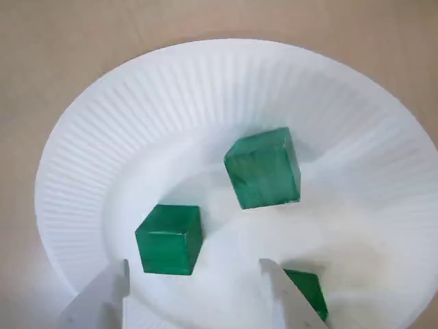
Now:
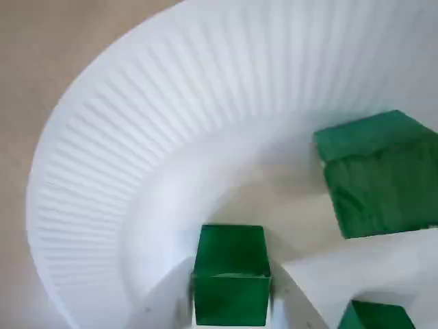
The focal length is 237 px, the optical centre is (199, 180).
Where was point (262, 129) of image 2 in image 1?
[202, 137]
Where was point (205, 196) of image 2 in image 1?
[167, 183]
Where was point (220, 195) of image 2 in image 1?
[177, 183]
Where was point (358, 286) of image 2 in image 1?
[280, 255]
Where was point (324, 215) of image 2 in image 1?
hidden
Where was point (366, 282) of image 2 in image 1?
[286, 252]
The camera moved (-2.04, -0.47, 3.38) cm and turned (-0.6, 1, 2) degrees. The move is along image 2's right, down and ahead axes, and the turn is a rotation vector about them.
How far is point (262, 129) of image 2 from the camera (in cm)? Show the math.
Match in image 1: (202, 137)
Lens distortion: small
Corrected for the turn = (202, 137) rotated by (0.6, -1, -2) degrees = (196, 134)
Disparity in x = 196 − 262 = -66 px
Pixels from centre = 196 − 199 = -3 px
Depth = (focal length × move right − pixels from centre × move ahead) ÷ disparity = (237 × (-2.04) − (-3) × 3.38) ÷ (-66) = (-483.48 − (-10.14)) ÷ (-66) = -473.34 ÷ (-66) = 7.2 cm
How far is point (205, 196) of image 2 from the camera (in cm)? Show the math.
Match in image 1: (167, 183)
Lens distortion: small
Corrected for the turn = (167, 183) rotated by (0.6, -1, -2) degrees = (163, 182)
Disparity in x = 163 − 205 = -42 px
Pixels from centre = 163 − 199 = -36 px
Depth = (focal length × move right − pixels from centre × move ahead) ÷ disparity = (237 × (-2.04) − (-36) × 3.38) ÷ (-42) = (-483.48 − (-121.68)) ÷ (-42) = -361.8 ÷ (-42) = 8.6 cm
